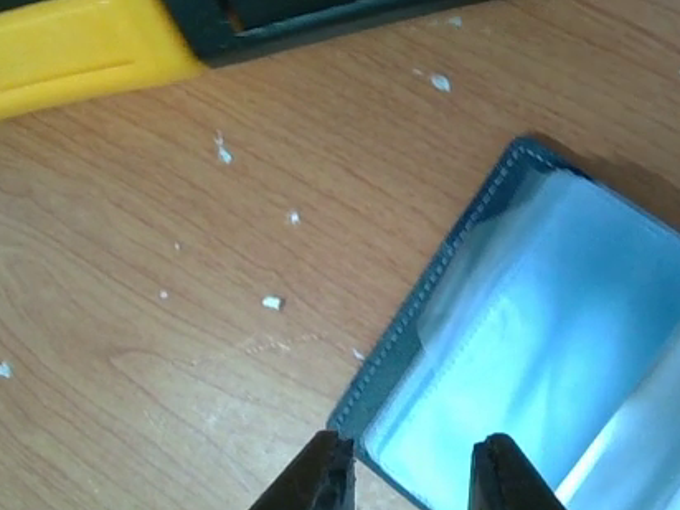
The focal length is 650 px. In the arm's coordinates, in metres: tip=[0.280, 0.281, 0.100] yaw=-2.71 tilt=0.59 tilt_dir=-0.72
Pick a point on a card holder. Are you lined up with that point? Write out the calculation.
Card holder: at (575, 324)
Where the gripper would land: (495, 378)
Gap right in the image: about 0.020 m
Gap up in the image: about 0.014 m
Image right, in the arm's axes = (cos(yaw), sin(yaw)) = (cos(-2.71), sin(-2.71)) = (-0.908, -0.418)
Image up, in the arm's axes = (-sin(yaw), cos(yaw)) = (0.418, -0.908)
Move = gap right * image right + gap up * image up = 0.020 * (-0.908, -0.418) + 0.014 * (0.418, -0.908) = (-0.012, -0.021) m
New position = tip + move = (0.280, 0.281) + (-0.012, -0.021) = (0.268, 0.260) m
Distance to move = sqrt((-0.012)^2 + (-0.021)^2) = 0.024 m
Lined up (within 0.02 m)? 0.024 >= 0.02, so no
